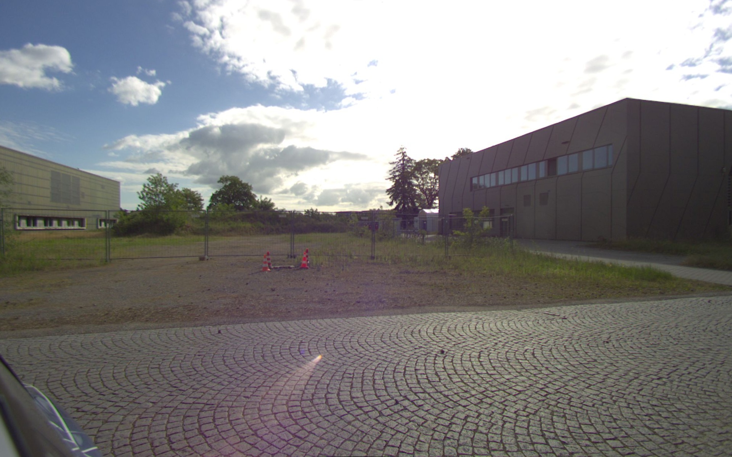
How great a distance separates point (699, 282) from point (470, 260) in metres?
7.28

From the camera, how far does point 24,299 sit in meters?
7.94

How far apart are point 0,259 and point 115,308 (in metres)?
10.6

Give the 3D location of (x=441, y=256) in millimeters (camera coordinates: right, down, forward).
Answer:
(3593, 1260, 16895)

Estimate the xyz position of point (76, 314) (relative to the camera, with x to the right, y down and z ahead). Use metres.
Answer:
(-4.86, 1.46, 6.52)

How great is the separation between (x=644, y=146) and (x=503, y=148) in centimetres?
1443

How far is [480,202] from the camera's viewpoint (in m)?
44.5

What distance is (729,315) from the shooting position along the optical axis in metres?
6.30

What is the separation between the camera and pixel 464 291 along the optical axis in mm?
9043

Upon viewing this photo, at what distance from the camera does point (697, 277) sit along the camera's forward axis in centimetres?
1140

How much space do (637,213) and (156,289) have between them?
98.1 ft

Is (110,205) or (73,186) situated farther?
(110,205)

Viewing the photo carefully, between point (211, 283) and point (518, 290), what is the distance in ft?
25.6

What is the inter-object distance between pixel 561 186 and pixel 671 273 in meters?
23.2

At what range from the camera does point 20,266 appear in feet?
42.5

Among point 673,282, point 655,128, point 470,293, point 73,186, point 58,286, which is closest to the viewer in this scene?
point 470,293

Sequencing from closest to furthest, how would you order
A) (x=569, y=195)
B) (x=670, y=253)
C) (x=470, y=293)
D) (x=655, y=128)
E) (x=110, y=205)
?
(x=470, y=293)
(x=670, y=253)
(x=655, y=128)
(x=569, y=195)
(x=110, y=205)

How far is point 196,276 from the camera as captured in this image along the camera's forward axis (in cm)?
1138

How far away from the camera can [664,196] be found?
2729 centimetres

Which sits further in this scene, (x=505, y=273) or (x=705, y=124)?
(x=705, y=124)

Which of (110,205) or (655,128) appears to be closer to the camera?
(655,128)

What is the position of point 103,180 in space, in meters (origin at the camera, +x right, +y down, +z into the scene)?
(-47.65, -8.39, 70.60)

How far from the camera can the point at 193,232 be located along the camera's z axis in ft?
172
